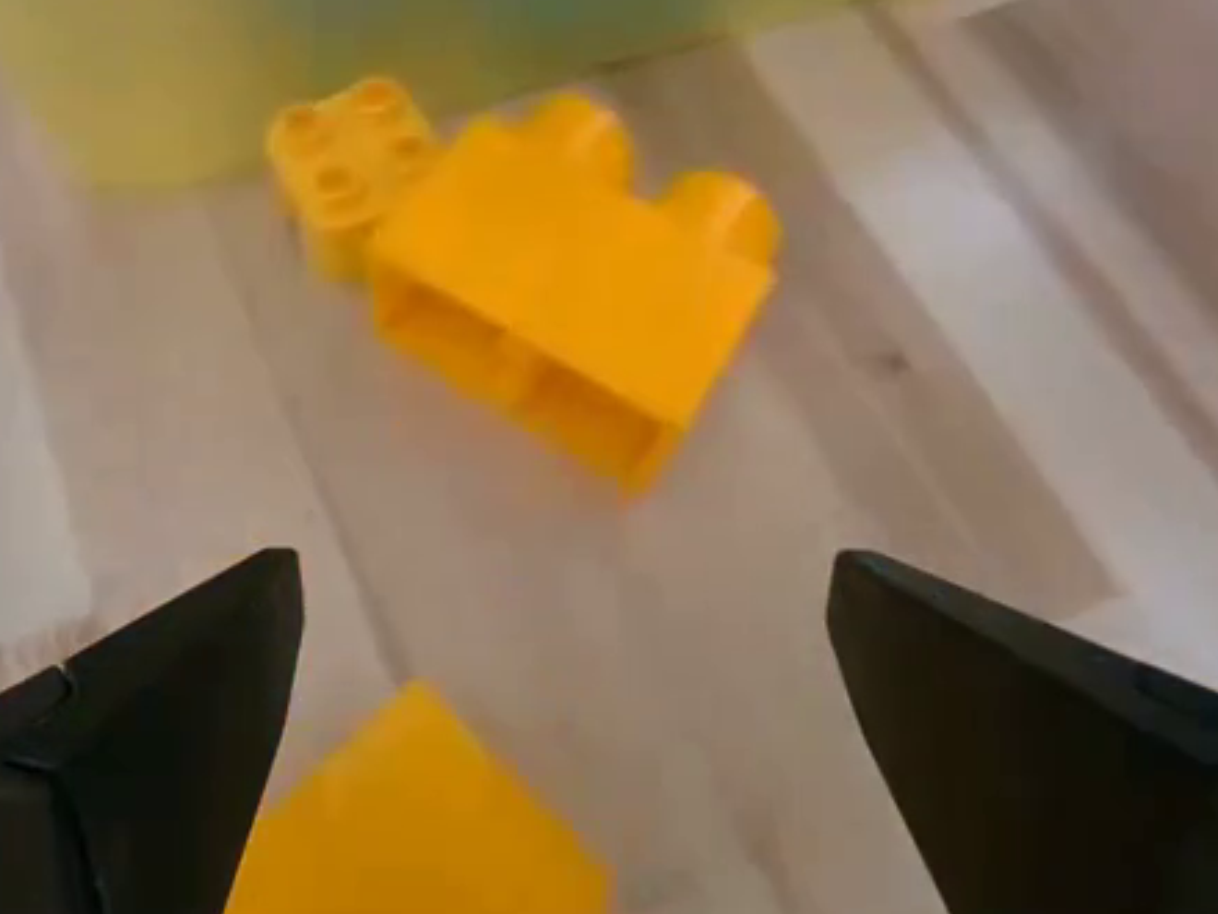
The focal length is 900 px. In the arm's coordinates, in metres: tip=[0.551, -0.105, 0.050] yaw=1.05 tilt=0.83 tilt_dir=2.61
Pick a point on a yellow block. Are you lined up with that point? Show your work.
Yellow block: at (413, 843)
Spot straight below the gripper: (552, 690)
Gap right in the image ~ -0.020 m
Gap up in the image ~ -0.027 m
Image right, in the arm's axes = (cos(yaw), sin(yaw)) = (cos(1.05), sin(1.05)) = (0.498, 0.867)
Image up, in the arm's axes = (-sin(yaw), cos(yaw)) = (-0.867, 0.498)
Move = gap right * image right + gap up * image up = -0.020 * (0.498, 0.867) + (-0.027) * (-0.867, 0.498) = (0.013, -0.031) m
New position = tip + move = (0.551, -0.105) + (0.013, -0.031) = (0.564, -0.136) m
Length of the move = sqrt(0.013**2 + (-0.031)**2) = 0.034 m
Lined up (within 0.02 m)? 0.034 >= 0.02, so no
